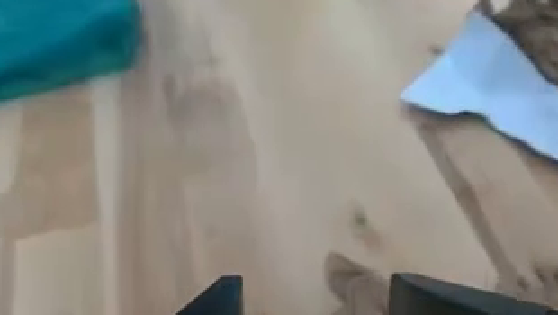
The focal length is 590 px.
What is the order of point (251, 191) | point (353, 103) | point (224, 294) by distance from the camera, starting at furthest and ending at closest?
1. point (353, 103)
2. point (251, 191)
3. point (224, 294)

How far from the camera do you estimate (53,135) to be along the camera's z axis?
34.1 centimetres

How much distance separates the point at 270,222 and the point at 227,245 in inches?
0.98

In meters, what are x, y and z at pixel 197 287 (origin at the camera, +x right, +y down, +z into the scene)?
(-0.038, 0.061, 0.268)

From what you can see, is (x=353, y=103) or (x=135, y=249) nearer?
(x=135, y=249)

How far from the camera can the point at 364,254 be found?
0.28 meters

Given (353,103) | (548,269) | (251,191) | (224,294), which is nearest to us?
(224,294)

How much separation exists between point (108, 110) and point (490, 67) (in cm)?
22.4

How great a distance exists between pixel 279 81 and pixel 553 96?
0.16 m

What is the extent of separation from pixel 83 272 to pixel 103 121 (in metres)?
0.11

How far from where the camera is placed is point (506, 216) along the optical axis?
0.29 m

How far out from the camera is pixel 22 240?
0.954ft

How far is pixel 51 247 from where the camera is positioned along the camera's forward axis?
287 millimetres

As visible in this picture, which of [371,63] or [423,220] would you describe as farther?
[371,63]

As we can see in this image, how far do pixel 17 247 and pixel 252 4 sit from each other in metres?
0.23

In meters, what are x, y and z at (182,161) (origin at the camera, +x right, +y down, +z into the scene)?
(-0.054, 0.002, 0.323)

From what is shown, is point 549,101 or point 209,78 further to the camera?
point 209,78

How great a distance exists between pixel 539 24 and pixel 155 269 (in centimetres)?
24.1

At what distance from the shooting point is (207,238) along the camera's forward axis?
0.29 meters

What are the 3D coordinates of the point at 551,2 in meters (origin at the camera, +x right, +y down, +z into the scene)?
(0.153, -0.087, 0.339)

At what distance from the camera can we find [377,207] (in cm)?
29.4

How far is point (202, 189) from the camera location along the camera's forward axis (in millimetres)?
308

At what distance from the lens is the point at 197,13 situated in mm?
418
